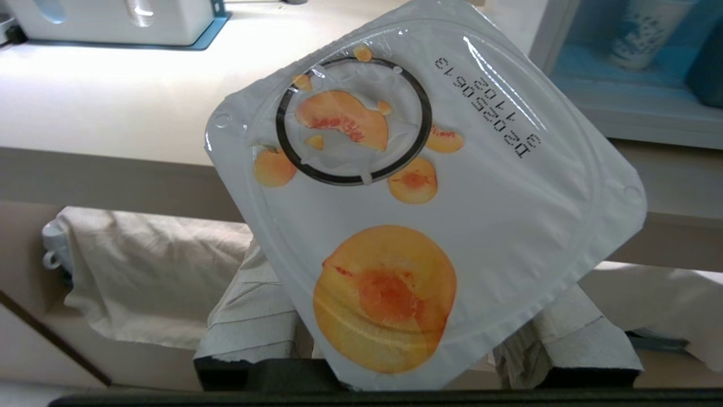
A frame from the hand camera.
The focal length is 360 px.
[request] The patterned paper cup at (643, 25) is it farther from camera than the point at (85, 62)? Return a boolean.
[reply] False
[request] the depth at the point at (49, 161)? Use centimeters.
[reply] 42.1 centimeters
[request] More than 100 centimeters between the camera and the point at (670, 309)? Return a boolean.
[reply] False
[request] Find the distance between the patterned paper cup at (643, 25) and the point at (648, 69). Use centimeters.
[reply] 6.2 centimeters
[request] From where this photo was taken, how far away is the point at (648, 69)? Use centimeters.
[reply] 50.3 centimeters
